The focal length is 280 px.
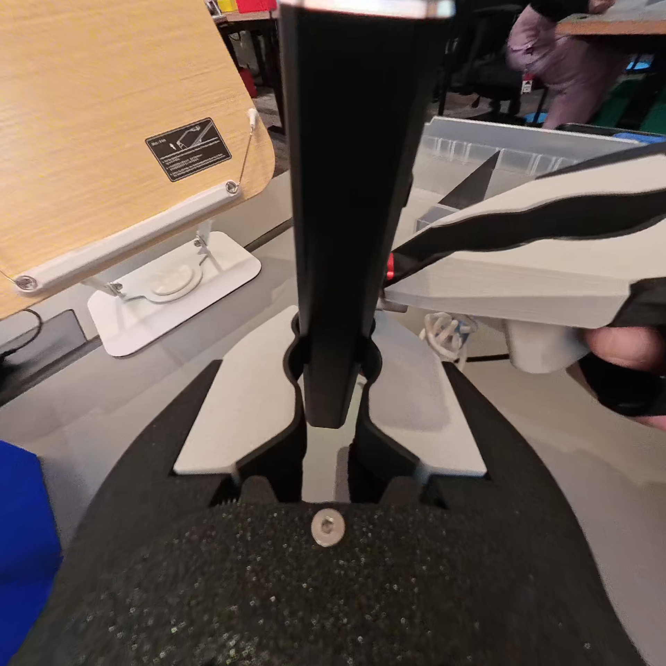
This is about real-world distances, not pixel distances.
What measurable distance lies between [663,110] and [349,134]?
2341 millimetres

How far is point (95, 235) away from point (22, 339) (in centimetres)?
26.5

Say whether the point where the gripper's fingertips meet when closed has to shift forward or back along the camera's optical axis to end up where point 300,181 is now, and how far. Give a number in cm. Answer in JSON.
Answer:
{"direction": "back", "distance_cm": 9.0}

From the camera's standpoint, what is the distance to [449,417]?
0.242 ft

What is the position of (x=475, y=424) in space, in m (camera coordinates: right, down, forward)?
(0.037, 0.024, 0.072)

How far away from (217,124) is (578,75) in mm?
1851

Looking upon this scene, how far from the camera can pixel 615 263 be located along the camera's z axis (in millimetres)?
72

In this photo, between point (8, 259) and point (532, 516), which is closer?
point (532, 516)

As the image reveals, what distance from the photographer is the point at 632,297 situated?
0.07 meters

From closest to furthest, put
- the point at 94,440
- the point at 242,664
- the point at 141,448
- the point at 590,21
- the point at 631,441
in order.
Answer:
the point at 242,664
the point at 141,448
the point at 631,441
the point at 94,440
the point at 590,21

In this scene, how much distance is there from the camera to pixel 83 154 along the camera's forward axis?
243 millimetres

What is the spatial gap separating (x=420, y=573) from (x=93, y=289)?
0.56m

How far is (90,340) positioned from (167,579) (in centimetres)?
43.8

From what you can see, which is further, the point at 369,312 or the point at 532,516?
the point at 369,312

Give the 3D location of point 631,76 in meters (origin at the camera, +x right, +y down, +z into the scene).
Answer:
(2.368, -2.038, 2.217)

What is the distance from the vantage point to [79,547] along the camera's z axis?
0.05 meters

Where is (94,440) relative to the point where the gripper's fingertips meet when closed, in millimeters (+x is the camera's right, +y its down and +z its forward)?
(-237, 118, 137)

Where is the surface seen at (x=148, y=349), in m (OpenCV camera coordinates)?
(-0.227, 0.021, 0.344)

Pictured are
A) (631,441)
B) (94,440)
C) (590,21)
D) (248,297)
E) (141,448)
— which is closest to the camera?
(141,448)

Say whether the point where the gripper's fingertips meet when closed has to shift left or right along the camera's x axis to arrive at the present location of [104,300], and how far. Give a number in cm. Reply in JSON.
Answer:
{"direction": "left", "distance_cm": 33.1}

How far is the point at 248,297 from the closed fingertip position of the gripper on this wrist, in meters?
0.26

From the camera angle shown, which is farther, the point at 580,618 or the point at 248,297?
the point at 248,297

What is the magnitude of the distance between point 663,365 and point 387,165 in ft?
0.32

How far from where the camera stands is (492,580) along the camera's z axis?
0.04 metres

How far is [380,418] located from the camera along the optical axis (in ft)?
0.24

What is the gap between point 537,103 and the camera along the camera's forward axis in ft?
7.46

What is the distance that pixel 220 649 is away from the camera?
0.122 feet
